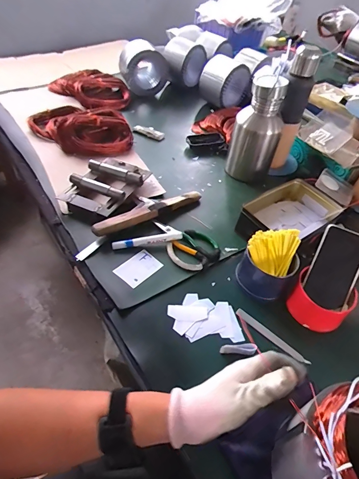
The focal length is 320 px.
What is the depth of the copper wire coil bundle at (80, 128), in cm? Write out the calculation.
Edges: (29, 128), (132, 135)
Physical span across the view ≈ 29.6 cm
Span in pixels = √((132 - 29)² + (135 - 128)²) = 103 px
Distance = focal length · physical span / span in pixels = 320 · 29.6 / 103 = 92.0 cm
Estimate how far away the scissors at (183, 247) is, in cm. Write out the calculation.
Edges: (153, 221), (219, 259)
Physical span across the view ≈ 15.7 cm
Span in pixels = √((219 - 153)² + (259 - 221)²) = 76 px
Distance = focal length · physical span / span in pixels = 320 · 15.7 / 76 = 66.1 cm
